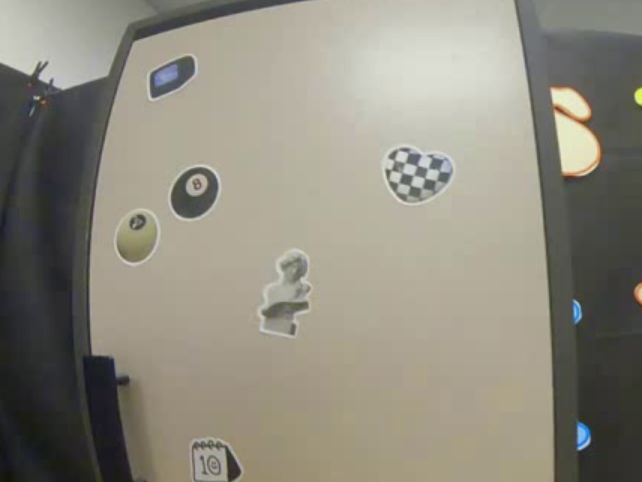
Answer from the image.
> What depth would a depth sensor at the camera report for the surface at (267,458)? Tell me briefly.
That's 312 mm.
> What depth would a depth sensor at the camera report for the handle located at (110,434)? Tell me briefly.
That's 310 mm.
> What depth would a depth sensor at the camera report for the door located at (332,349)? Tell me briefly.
That's 317 mm.
